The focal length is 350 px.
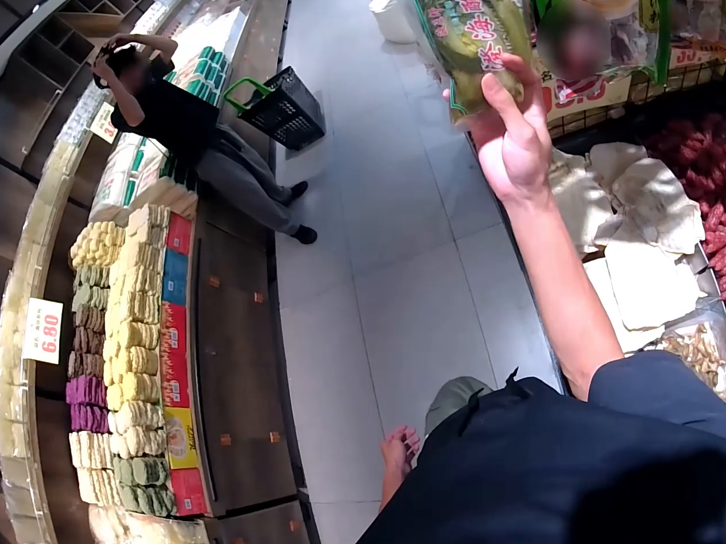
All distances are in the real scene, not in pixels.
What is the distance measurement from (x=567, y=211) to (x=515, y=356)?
3.313 ft

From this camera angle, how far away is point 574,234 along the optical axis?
624 millimetres

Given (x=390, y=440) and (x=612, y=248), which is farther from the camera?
(x=390, y=440)

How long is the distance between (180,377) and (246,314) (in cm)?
54.3

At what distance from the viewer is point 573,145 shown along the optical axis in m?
0.70

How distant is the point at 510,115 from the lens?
0.27 meters

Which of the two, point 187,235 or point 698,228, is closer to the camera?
point 698,228

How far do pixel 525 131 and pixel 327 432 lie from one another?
1905 mm

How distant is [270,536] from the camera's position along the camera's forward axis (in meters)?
1.45

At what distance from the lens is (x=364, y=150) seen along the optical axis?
2.28 metres

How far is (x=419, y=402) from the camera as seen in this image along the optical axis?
1.60 meters

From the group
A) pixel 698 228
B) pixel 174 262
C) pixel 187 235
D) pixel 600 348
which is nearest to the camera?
pixel 600 348

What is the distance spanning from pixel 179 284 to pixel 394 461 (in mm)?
1425

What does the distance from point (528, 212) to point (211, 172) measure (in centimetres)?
188.6

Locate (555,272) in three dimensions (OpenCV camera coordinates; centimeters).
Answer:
(20.0, 0.0, 33.0)

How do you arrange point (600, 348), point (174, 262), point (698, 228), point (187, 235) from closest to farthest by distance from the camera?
point (600, 348), point (698, 228), point (174, 262), point (187, 235)

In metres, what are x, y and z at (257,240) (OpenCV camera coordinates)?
(-0.685, -0.201, 2.221)

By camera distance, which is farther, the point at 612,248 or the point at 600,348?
the point at 612,248

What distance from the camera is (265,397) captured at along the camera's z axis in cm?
184.6

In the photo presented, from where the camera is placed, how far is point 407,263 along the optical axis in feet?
6.06

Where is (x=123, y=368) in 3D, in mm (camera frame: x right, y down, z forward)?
(-1097, 419, 1278)

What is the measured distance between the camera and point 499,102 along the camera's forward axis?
0.27m

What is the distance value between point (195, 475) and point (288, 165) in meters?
2.28
